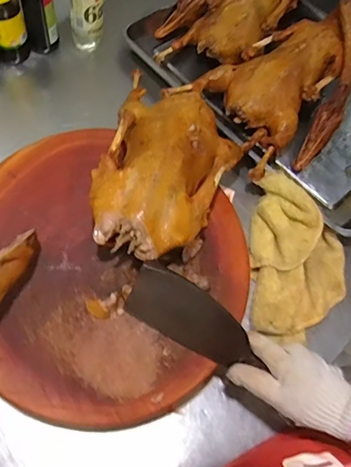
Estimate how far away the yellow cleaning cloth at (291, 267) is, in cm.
63.8
